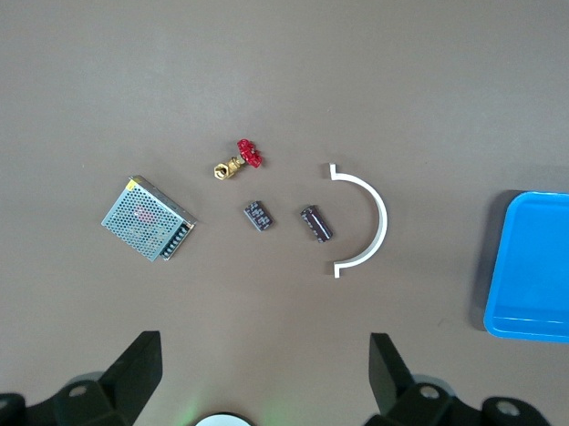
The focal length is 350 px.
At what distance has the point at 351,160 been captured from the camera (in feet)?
1.957

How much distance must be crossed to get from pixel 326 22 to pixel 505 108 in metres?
0.320

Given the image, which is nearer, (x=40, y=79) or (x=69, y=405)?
(x=69, y=405)

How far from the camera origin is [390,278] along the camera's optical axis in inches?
25.06

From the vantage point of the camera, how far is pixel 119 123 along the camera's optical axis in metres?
0.601

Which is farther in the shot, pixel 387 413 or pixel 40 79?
pixel 40 79

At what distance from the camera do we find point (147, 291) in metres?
0.664

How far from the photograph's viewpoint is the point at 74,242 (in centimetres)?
64.9

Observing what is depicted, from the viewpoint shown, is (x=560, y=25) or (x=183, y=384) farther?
(x=183, y=384)

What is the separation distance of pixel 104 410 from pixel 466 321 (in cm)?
69.5

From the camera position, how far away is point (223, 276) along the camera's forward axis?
65.0 centimetres

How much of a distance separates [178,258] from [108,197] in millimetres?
164

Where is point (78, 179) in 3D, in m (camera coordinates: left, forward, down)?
(0.364, 0.625, -0.059)

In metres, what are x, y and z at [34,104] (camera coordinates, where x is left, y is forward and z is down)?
(0.424, 0.600, -0.185)

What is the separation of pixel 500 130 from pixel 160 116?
563 mm

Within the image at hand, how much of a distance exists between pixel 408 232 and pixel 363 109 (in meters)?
0.225

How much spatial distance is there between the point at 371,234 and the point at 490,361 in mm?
348

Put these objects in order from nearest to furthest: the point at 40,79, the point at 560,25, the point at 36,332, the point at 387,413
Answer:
the point at 387,413 < the point at 560,25 < the point at 40,79 < the point at 36,332

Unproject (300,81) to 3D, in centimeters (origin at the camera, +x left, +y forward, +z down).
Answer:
(-2.6, 57.4, -21.3)

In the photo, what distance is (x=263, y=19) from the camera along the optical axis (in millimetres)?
557

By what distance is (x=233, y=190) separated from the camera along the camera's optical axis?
2.022ft

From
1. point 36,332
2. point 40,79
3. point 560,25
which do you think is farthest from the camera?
point 36,332

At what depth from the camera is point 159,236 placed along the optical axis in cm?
60.4
